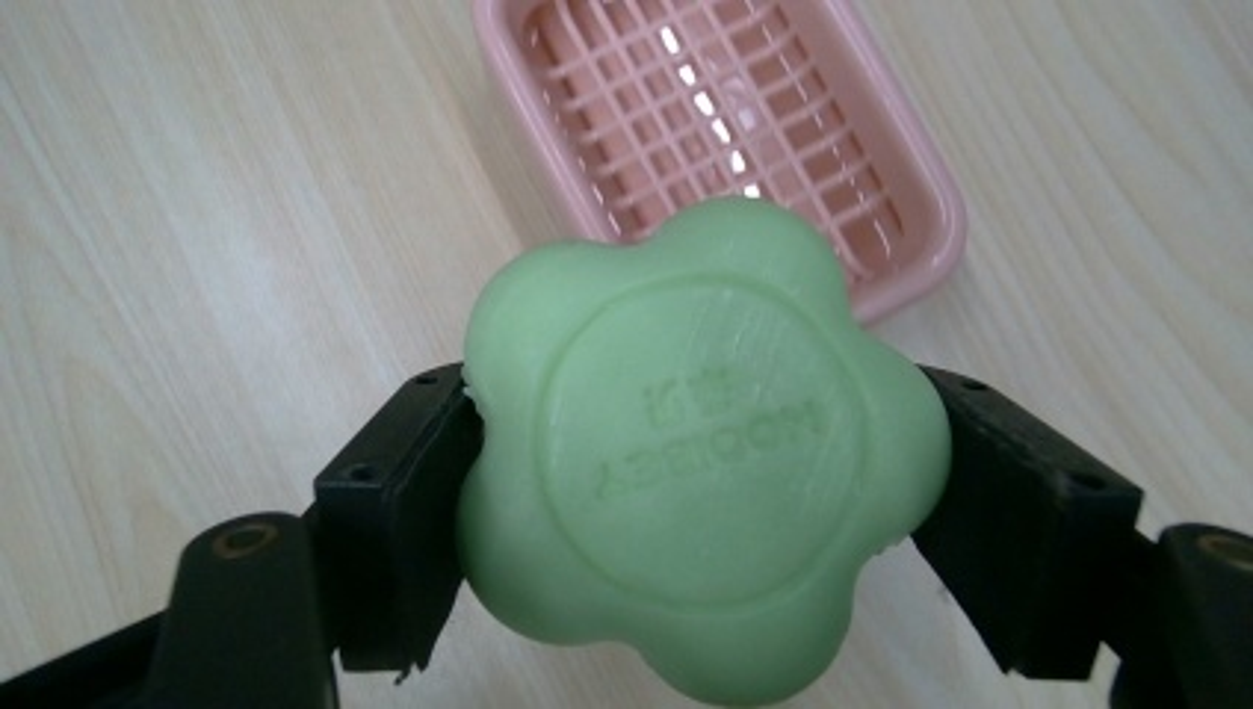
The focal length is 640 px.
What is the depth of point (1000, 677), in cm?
17.4
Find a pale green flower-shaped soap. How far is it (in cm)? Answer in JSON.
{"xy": [716, 459], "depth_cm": 7.0}
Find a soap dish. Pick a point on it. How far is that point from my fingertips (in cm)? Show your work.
Where the fingertips would meet: pixel (676, 391), depth ≈ 11.2 cm
Soap dish: pixel (690, 101), depth ≈ 16.8 cm
Ahead = object depth - fingertip depth = 16.8 - 11.2 = 5.6 cm
Right of the fingertips ≈ 0.8 cm
Down from the fingertips ≈ -7.3 cm
Total distance = √(ahead² + right² + down²) = √(5.6² + 0.8² + (-7.3)²) = 9.2 cm
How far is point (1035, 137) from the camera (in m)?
0.189
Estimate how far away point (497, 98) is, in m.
0.185
